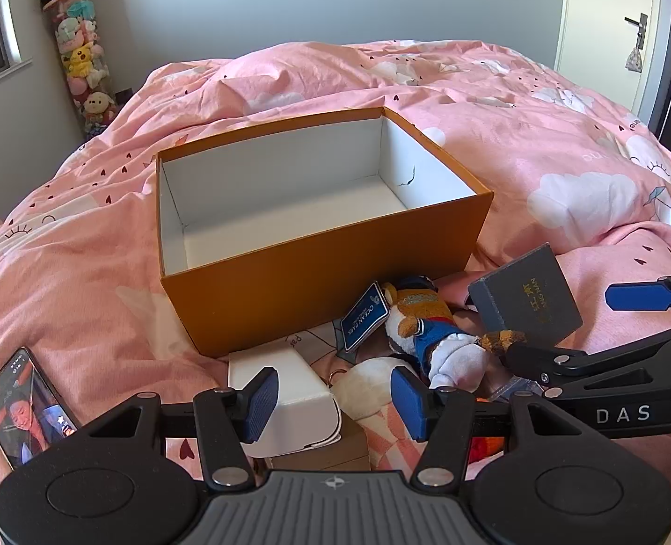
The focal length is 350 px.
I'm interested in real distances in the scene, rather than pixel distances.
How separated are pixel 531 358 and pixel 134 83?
7.746 feet

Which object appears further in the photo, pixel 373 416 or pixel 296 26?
pixel 296 26

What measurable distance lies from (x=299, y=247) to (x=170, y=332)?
162 mm

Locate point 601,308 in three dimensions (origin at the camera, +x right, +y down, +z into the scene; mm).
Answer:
(227, 27, 232)

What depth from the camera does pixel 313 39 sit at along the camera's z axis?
67.74 inches

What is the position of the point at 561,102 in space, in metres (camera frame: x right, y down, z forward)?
(0.660, -0.507, 0.772)

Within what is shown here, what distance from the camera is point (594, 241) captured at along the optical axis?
1.089ft

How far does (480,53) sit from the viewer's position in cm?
109.0

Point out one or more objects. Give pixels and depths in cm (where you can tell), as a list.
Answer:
- pink duvet (542, 133): 43.0 cm
- white door (613, 34)
- lit smartphone (24, 403)

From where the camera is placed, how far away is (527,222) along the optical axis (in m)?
0.339

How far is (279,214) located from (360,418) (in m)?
0.300

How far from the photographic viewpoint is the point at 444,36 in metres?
1.756

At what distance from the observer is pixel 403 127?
0.398 m

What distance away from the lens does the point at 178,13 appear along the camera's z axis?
1.429 metres

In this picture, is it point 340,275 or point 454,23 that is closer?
point 340,275

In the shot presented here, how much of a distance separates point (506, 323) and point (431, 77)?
2.896ft

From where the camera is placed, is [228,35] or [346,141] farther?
[228,35]

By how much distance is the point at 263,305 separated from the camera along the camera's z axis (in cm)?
27.9
